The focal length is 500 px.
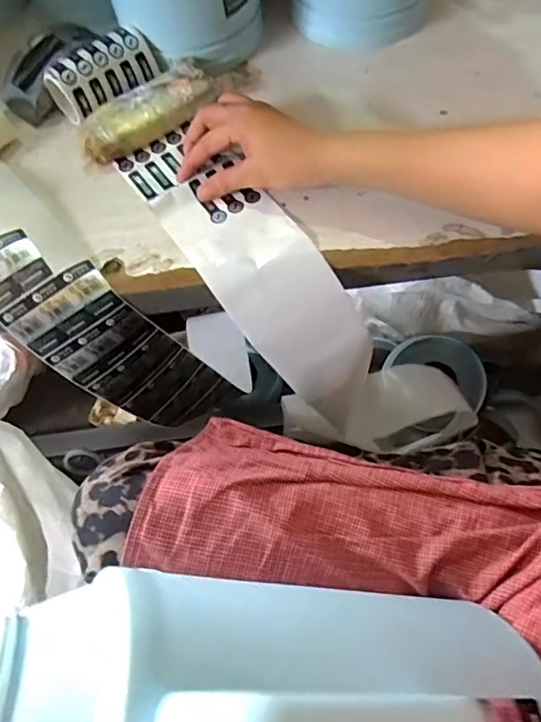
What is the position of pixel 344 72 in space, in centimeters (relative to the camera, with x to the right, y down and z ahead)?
(7.8, -30.4, 53.1)

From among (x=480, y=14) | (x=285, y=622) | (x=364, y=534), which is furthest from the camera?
(x=480, y=14)

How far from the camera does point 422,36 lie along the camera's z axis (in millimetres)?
535

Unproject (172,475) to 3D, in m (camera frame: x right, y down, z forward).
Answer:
(-0.075, 0.089, 0.388)

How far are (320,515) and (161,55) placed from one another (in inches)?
18.73

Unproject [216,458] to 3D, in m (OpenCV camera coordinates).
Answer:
(-0.044, 0.080, 0.412)

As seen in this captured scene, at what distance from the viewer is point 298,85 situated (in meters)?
0.518

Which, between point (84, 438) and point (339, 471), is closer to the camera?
point (339, 471)

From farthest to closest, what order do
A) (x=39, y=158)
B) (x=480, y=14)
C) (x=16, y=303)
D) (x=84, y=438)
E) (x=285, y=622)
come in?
(x=84, y=438) → (x=480, y=14) → (x=39, y=158) → (x=16, y=303) → (x=285, y=622)

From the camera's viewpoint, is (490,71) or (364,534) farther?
(490,71)

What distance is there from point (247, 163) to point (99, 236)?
0.495 feet

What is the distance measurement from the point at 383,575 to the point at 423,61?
0.505m

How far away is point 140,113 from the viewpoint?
48.4cm

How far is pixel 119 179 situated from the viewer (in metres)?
0.487

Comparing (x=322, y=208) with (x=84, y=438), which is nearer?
(x=322, y=208)

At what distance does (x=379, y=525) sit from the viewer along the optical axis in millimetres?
390

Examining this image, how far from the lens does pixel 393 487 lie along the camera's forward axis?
40.8cm

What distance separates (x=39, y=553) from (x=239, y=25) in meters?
0.540

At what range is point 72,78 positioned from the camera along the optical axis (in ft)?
1.568

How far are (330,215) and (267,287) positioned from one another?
91 millimetres

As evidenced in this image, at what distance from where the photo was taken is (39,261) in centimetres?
43.7

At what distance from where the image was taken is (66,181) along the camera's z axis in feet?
1.611

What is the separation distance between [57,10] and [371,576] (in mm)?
682
